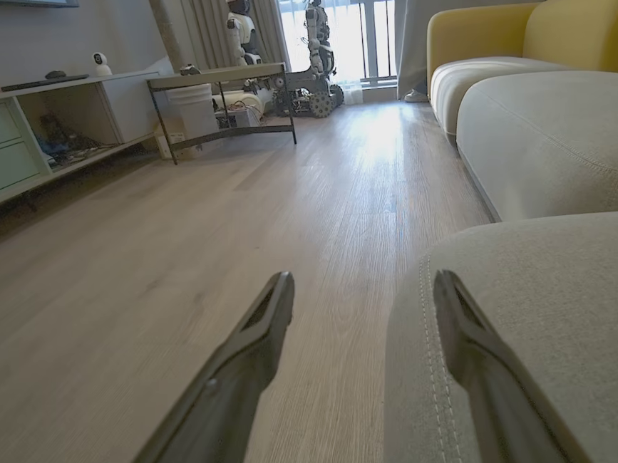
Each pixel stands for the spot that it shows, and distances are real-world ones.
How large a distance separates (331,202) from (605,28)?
1.243 meters

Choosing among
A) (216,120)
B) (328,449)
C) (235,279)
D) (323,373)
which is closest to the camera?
(328,449)

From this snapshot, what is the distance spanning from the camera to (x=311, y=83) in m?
2.942

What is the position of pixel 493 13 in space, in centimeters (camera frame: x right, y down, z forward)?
(117.2, -140.1, 206.4)

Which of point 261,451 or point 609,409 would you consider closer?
point 609,409

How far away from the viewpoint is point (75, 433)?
0.621 metres

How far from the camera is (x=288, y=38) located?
325.9cm

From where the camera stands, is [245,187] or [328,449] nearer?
[328,449]

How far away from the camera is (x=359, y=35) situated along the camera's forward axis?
3.322m

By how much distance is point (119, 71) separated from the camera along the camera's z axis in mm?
2405

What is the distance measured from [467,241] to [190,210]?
1296mm

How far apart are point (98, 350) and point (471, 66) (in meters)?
1.767

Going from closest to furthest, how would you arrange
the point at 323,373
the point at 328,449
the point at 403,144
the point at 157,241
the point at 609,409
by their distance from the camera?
the point at 609,409 → the point at 328,449 → the point at 323,373 → the point at 157,241 → the point at 403,144

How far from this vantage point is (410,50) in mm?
2805

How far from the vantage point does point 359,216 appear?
3.777 feet

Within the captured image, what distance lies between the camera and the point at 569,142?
1.692 ft

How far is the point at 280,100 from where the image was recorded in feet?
10.432

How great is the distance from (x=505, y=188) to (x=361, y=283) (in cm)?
39.0

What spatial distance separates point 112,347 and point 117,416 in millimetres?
193

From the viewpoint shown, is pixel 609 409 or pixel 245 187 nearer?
pixel 609 409

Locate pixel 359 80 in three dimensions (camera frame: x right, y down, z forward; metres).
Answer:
(0.498, -1.487, 3.408)

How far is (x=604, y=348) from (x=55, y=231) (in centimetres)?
173.4

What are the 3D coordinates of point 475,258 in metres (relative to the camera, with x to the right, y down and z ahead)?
(0.134, 0.022, 0.271)
